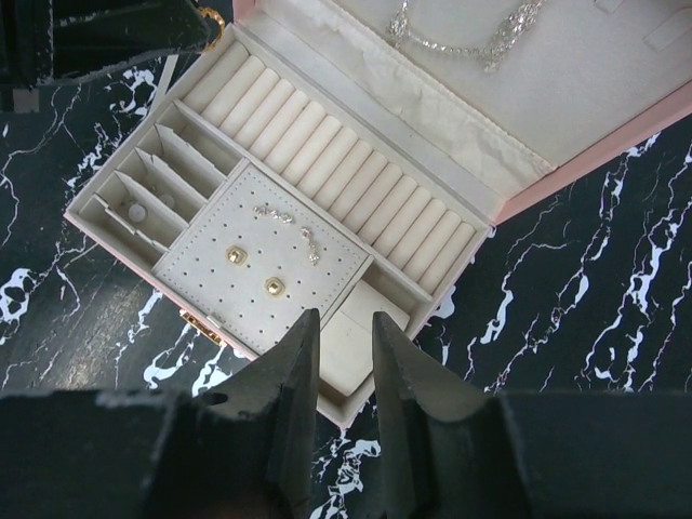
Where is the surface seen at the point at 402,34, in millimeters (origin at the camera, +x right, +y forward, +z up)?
(29, 232, 127)

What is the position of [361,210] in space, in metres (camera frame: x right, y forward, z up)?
(0.008, 0.299, 0.038)

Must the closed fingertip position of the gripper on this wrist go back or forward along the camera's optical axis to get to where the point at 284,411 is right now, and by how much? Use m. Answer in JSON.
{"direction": "back", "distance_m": 0.075}

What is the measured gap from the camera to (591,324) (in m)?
0.380

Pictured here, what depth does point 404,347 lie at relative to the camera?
106mm

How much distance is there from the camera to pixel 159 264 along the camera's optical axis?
0.273 metres

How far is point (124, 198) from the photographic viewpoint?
0.302 meters

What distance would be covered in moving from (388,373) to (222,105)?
0.257 metres

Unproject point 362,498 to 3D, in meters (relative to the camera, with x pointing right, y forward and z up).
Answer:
(0.010, 0.351, -0.196)

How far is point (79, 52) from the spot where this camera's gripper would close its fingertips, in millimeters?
138

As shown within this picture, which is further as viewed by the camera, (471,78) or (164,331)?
(164,331)

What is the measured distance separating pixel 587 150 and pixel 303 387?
0.204 meters

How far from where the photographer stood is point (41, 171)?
1.128ft

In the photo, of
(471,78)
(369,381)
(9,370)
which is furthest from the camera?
(9,370)

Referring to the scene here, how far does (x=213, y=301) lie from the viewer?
27.3cm

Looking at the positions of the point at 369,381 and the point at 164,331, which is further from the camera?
the point at 164,331

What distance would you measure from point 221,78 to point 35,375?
0.274 metres

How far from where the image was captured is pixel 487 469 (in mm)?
41

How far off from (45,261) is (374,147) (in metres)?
0.279

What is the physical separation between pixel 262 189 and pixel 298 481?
220mm

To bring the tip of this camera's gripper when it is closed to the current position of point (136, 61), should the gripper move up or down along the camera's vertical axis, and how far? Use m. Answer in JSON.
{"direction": "up", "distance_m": 0.104}

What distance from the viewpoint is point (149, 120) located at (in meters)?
0.274

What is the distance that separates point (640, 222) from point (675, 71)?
0.265 metres

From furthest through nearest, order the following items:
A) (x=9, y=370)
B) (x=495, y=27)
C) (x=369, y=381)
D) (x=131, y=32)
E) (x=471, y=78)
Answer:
1. (x=9, y=370)
2. (x=369, y=381)
3. (x=471, y=78)
4. (x=495, y=27)
5. (x=131, y=32)

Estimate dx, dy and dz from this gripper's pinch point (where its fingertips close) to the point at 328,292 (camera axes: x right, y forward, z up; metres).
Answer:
(-0.013, 0.134, 0.000)

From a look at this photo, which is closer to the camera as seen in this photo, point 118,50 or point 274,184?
point 118,50

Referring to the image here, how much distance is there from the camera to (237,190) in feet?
0.923
